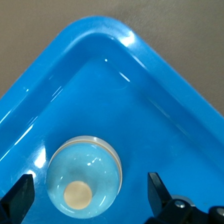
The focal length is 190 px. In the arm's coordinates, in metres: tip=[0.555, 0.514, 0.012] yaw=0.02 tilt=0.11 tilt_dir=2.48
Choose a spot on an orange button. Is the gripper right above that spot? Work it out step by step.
Orange button: at (77, 195)
Going straight down, the gripper lands at: (90, 176)
Error right in the image ≈ -0.005 m
Error up in the image ≈ 0.001 m
Image right, in the arm's axes = (cos(yaw), sin(yaw)) = (cos(0.02), sin(0.02)) = (1.000, 0.020)
Image up, in the arm's axes = (-sin(yaw), cos(yaw)) = (-0.020, 1.000)
Move = error right · image right + error up · image up = -0.005 · (1.000, 0.020) + 0.001 · (-0.020, 1.000) = (-0.005, 0.001) m
Target = tip + move = (0.555, 0.514) + (-0.005, 0.001) = (0.550, 0.515) m
Distance to move = √((-0.005)² + 0.001²) = 0.005 m
Lined up (within 0.02 m)? 0.005 < 0.02, so yes
